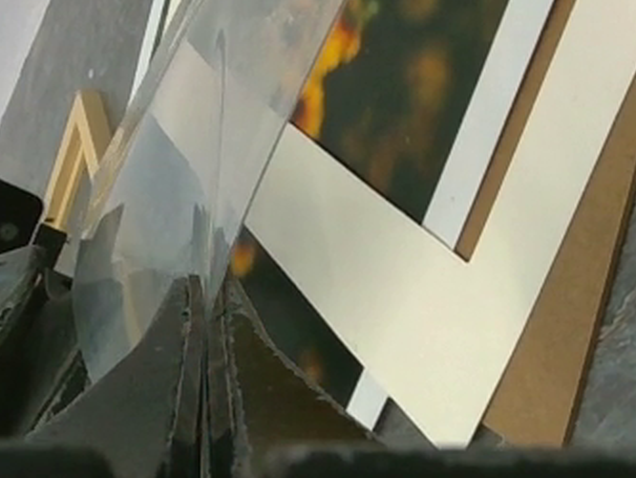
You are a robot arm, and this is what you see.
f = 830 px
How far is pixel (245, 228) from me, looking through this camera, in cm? Roughly 34.9 cm.
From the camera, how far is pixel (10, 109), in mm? About 827 mm from the camera.
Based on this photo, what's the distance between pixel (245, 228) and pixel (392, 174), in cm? Around 9.9 cm.
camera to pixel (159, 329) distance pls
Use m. I'd estimate 0.112 m.
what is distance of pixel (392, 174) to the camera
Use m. The depth is 0.269 m.
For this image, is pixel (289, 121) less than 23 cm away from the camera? no
